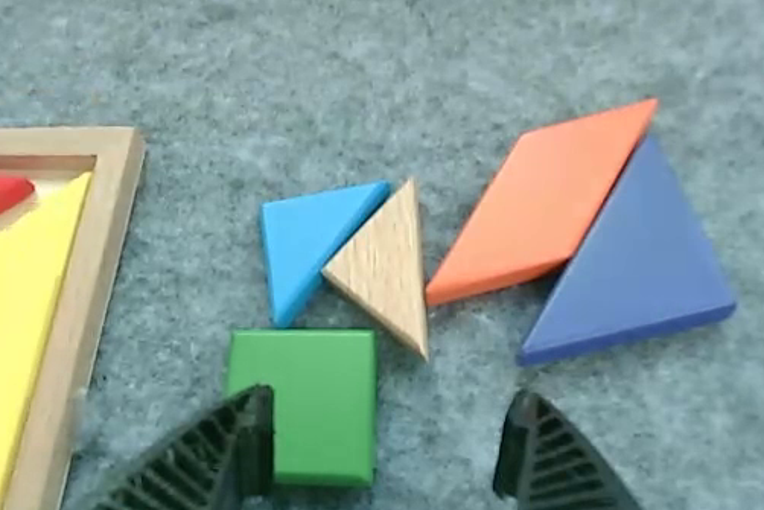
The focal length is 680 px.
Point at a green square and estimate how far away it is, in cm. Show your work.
Position in the image: (320, 373)
Endpoints: (301, 331), (301, 483)
Span in the image = 483 - 331 = 152 px
True span ≈ 3.4 cm
Distance from the camera = focal length * true span / span in the image = 680 * 3.4 / 152 = 15.2 cm
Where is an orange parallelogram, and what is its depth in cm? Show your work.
Position in the image: (533, 215)
Endpoints: (497, 174), (586, 229)
Span in the image = sqrt((586 - 497)^2 + (229 - 174)^2) = 105 px
True span ≈ 2.4 cm
Distance from the camera = focal length * true span / span in the image = 680 * 2.4 / 105 = 15.5 cm
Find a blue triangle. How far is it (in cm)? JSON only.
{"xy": [644, 276], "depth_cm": 14.9}
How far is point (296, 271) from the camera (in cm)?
16.8
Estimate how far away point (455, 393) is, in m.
0.157
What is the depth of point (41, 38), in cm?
23.0
